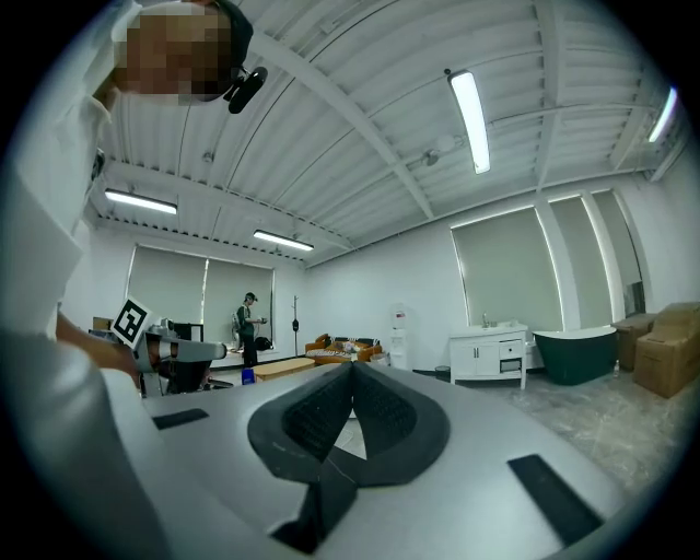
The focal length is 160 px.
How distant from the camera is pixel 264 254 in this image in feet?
13.376

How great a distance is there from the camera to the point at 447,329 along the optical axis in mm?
2458

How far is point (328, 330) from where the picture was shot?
4.176 meters

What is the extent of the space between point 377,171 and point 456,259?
1.882 m

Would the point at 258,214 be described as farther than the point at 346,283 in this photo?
No

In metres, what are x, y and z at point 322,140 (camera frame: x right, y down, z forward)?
(-0.344, -1.485, 1.402)

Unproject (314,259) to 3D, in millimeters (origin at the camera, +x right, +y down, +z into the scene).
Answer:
(-1166, -642, 4650)

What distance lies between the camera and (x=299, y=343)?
4.339 meters

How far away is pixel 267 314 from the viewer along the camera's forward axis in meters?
4.053

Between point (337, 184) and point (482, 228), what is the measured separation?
243.2 centimetres

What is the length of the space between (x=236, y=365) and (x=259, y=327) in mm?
1080

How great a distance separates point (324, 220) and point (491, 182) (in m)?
2.892

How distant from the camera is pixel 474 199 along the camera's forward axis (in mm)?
2154

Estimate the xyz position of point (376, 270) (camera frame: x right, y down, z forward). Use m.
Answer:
(0.466, -0.242, 3.486)

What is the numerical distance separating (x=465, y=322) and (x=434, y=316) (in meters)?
0.512

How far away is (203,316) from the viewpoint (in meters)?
2.920

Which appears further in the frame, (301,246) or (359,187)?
(301,246)

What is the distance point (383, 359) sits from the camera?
257.2 centimetres

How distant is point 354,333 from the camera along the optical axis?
11.981 feet

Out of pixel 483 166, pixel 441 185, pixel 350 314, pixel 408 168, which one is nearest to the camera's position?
pixel 483 166

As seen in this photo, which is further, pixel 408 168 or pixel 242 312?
pixel 242 312

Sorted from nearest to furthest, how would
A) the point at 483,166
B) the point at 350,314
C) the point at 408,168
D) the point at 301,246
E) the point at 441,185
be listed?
the point at 483,166 < the point at 408,168 < the point at 441,185 < the point at 301,246 < the point at 350,314

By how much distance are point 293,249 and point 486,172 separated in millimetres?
4285
